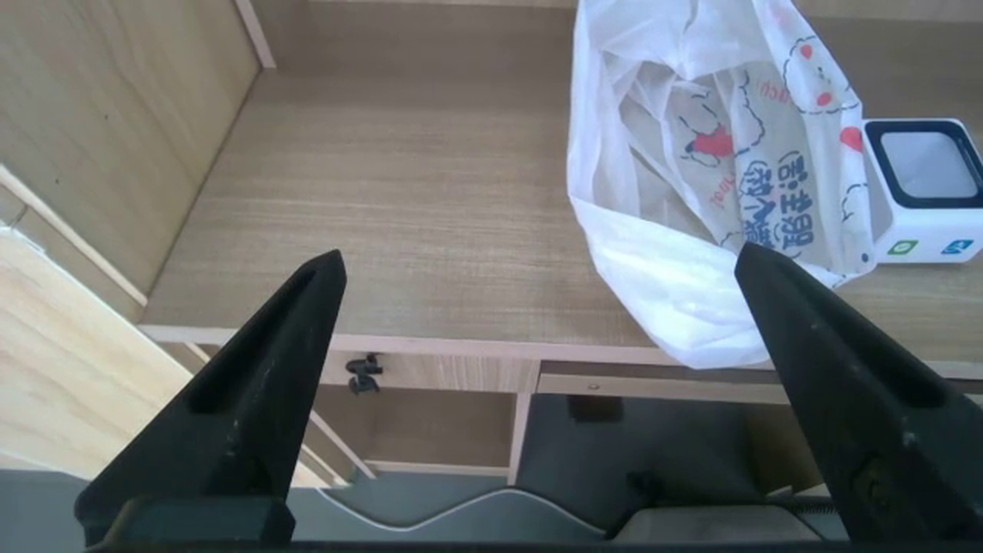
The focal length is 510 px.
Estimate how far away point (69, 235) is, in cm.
34.1
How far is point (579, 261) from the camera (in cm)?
43.3
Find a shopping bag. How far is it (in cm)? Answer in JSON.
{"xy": [693, 169], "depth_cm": 49.3}
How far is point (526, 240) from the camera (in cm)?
44.5
